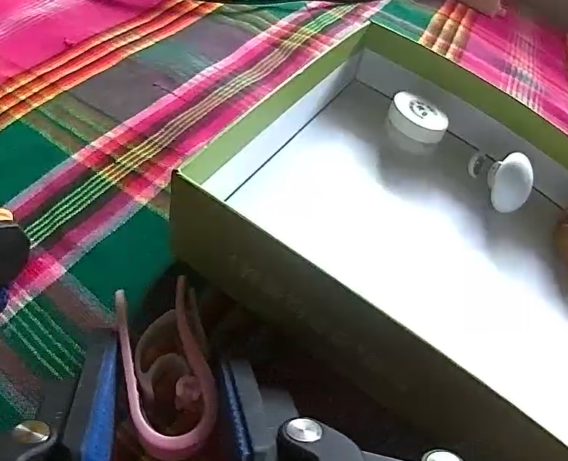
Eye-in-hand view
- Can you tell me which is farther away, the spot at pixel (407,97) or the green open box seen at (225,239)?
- The more distant is the spot at pixel (407,97).
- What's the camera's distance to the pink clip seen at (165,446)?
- Its depth is about 101mm.
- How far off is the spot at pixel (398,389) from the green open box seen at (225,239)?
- The distance is about 62mm.
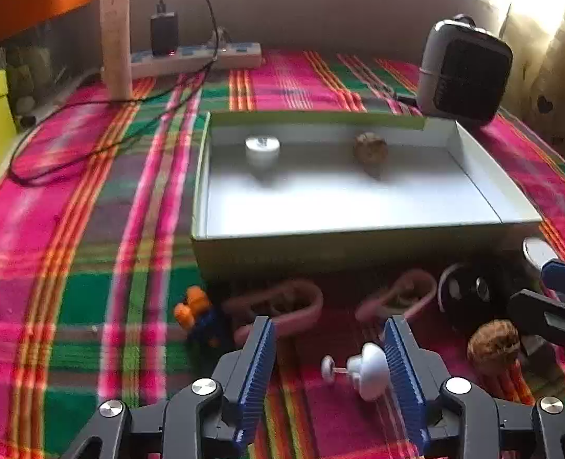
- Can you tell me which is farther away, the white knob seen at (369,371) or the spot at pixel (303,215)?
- The more distant is the spot at pixel (303,215).
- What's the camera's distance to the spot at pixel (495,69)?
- Its depth is about 294mm.
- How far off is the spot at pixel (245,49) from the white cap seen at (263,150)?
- The distance is about 289mm.
